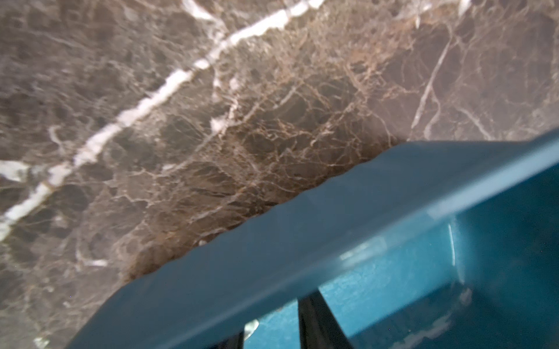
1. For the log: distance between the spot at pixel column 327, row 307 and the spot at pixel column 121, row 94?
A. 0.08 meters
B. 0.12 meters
B
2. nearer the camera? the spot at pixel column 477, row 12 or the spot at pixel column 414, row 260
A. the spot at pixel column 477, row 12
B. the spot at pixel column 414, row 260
A
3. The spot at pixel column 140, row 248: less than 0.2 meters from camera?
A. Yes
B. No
A
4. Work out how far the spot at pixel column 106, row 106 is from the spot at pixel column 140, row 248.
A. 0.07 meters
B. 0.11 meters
A
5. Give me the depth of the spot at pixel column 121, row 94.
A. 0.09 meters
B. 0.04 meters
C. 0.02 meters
A
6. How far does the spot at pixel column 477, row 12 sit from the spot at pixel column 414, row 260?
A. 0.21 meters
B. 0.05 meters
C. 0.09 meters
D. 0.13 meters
D
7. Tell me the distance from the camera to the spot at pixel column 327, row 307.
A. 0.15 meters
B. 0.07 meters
B
